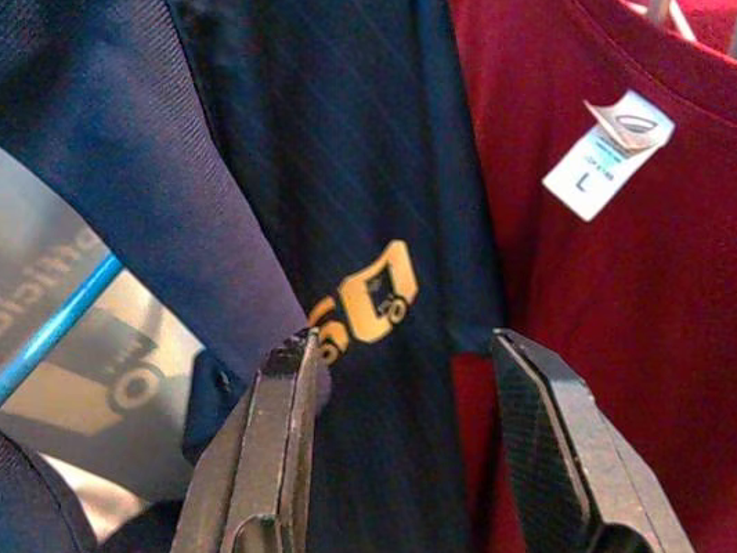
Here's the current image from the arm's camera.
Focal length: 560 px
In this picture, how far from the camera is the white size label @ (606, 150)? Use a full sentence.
The white size label @ (606, 150) has a depth from the camera of 25.3 centimeters.

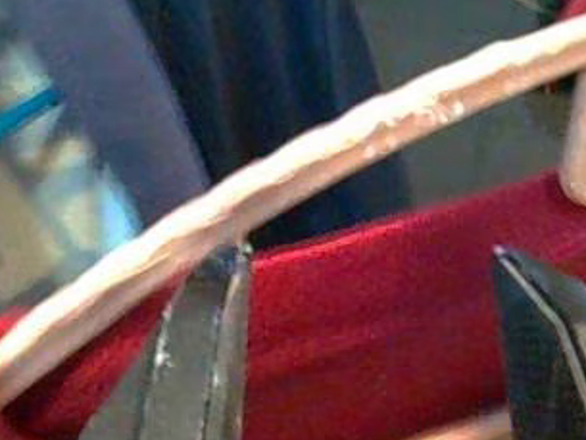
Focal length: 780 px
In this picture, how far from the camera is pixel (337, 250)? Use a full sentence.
Pixel (337, 250) has a depth from the camera of 11.7 centimeters.

